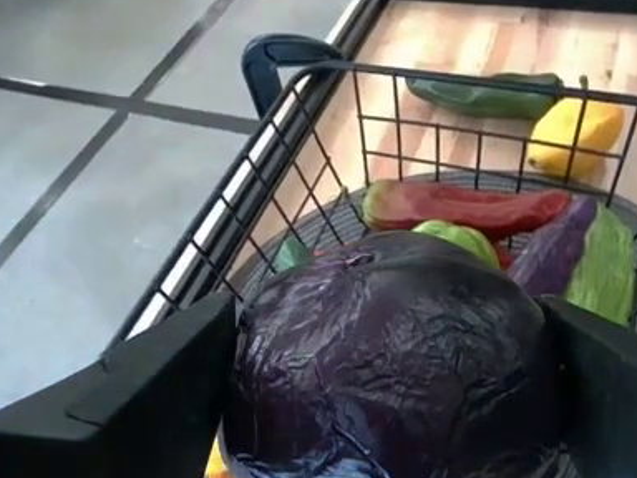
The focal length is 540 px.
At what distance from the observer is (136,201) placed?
172.0 centimetres

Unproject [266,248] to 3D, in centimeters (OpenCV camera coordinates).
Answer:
(-3.8, 0.7, 40.0)

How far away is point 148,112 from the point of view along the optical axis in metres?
1.994

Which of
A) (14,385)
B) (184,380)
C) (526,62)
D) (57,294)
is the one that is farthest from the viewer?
(57,294)

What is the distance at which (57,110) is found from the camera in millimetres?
2136

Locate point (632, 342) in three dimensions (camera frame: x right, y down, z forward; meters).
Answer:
(0.049, 0.016, 0.081)

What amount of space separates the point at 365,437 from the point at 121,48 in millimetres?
2533

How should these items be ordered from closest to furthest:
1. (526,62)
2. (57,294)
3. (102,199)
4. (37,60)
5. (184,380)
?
(184,380), (526,62), (57,294), (102,199), (37,60)

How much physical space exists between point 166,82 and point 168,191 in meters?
0.606

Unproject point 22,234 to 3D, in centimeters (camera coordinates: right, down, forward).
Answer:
(-94.0, -1.4, 174.8)

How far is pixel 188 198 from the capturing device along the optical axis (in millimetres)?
1676

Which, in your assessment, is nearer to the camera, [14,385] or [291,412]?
[291,412]

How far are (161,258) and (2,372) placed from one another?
0.493 m

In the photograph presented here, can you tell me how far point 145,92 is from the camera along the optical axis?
208.4 cm

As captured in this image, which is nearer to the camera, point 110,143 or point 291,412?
point 291,412

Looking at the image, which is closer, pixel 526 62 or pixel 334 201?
pixel 334 201

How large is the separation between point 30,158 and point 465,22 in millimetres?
1881

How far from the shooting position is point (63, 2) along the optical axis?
270.2 cm

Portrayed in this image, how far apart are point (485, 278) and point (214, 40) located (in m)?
2.313

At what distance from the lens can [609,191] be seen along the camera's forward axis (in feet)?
1.203

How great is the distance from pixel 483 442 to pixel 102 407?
0.177 ft

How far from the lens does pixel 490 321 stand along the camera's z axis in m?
0.087

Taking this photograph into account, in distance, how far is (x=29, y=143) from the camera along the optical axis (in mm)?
2038
